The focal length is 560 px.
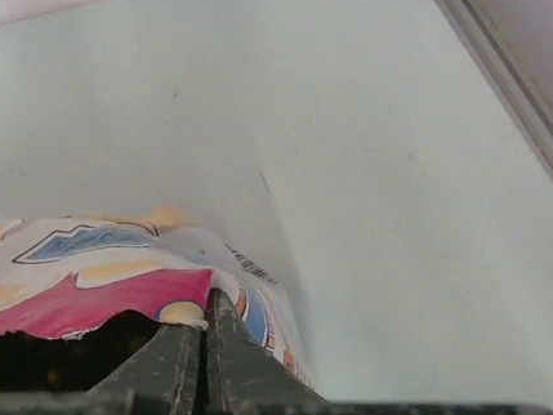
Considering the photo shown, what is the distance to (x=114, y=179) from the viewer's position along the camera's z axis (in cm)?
52.9

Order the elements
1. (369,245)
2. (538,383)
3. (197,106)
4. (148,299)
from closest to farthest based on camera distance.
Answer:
(148,299), (538,383), (369,245), (197,106)

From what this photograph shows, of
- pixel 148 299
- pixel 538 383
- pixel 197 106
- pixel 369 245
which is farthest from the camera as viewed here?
pixel 197 106

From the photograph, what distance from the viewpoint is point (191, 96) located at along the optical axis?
58.4 cm

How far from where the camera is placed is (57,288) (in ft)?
0.485

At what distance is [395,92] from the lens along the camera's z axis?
586 millimetres

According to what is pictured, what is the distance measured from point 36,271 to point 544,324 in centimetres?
41.8

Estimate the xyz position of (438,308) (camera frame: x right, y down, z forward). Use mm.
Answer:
(130, 83, 464)

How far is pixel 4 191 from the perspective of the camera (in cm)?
52.2

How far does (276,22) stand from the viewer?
0.640m

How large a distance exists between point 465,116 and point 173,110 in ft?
0.948

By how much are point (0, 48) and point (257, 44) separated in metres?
0.300

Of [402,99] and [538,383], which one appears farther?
[402,99]

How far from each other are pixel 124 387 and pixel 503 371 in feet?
1.373

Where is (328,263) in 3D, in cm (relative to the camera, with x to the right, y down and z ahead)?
(4.3, 4.9, 48.4)

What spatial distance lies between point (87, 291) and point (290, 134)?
42.8cm

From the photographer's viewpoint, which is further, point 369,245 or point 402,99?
point 402,99

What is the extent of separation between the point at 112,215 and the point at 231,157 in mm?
127

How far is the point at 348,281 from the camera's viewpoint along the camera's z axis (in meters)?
0.476

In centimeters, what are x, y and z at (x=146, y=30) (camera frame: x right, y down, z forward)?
(-15.1, -20.4, 63.7)

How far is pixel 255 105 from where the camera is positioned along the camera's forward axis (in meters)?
0.577

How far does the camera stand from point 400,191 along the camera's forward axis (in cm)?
52.3

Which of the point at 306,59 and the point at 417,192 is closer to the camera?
the point at 417,192
